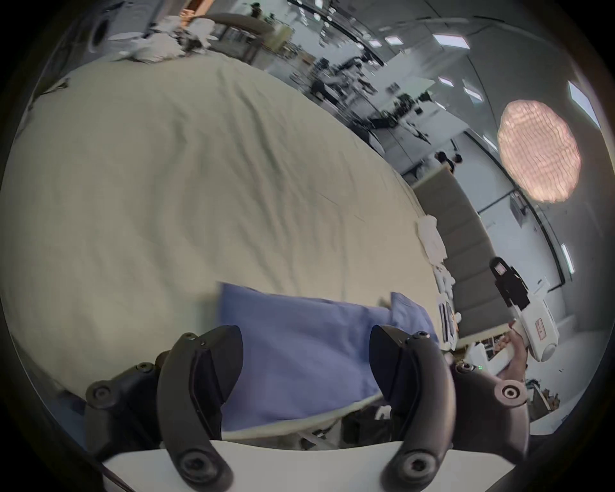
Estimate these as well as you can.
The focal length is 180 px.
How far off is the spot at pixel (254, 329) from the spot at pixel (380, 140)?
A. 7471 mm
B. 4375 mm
B.
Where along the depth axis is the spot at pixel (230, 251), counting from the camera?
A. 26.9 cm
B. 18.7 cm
B.
